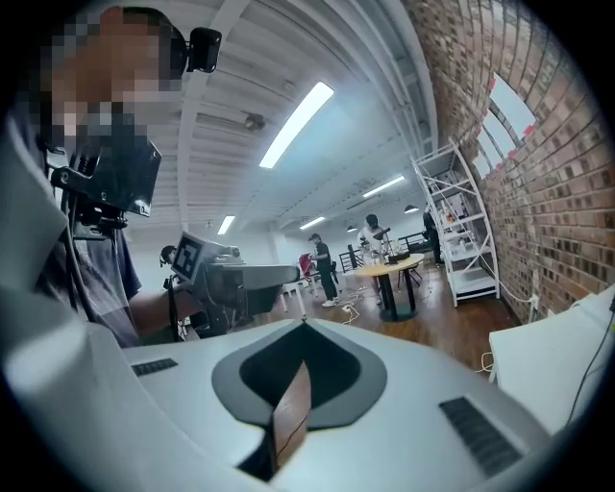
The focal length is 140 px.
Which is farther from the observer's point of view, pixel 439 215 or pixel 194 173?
pixel 194 173

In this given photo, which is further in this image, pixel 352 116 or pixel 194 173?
pixel 194 173

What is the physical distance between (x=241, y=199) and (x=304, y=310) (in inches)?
115.83

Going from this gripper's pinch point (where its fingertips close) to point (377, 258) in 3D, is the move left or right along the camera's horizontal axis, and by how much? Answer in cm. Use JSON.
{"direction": "right", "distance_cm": 104.2}

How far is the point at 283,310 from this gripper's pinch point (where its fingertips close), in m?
3.546

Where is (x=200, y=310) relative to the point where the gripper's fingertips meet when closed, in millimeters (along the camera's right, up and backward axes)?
(-150, -46, -69)

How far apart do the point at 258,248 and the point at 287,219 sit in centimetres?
146.0

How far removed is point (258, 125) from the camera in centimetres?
110.1

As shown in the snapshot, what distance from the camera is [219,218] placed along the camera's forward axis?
387.8cm

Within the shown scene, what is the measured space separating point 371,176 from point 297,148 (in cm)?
237.8

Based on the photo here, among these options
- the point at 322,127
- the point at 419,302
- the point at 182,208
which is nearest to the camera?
the point at 419,302

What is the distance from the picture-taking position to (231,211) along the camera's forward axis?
12.263 ft

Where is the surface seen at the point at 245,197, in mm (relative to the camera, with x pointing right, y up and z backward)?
(-1485, 1134, -3287)

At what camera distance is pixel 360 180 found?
12.225 ft

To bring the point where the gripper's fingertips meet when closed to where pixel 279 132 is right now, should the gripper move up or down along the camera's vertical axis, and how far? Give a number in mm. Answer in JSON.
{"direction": "up", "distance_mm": 1173}

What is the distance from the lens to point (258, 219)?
15.810 ft

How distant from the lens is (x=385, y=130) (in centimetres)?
208.5

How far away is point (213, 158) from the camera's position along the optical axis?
1.871m

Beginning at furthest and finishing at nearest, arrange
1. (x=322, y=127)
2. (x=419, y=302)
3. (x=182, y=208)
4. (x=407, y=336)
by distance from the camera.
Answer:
(x=182, y=208)
(x=322, y=127)
(x=419, y=302)
(x=407, y=336)

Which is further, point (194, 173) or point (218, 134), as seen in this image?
point (194, 173)

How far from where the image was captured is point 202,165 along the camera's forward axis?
1.917 metres

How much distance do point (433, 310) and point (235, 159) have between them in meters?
3.626

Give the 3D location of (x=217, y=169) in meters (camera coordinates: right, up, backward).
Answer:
(-1.555, 1.304, -2.145)

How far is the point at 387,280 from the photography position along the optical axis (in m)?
1.629

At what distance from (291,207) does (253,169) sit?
2.181 m

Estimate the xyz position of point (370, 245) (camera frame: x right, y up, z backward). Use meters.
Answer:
(0.954, -0.020, -2.074)

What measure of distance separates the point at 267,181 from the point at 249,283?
3.211 m
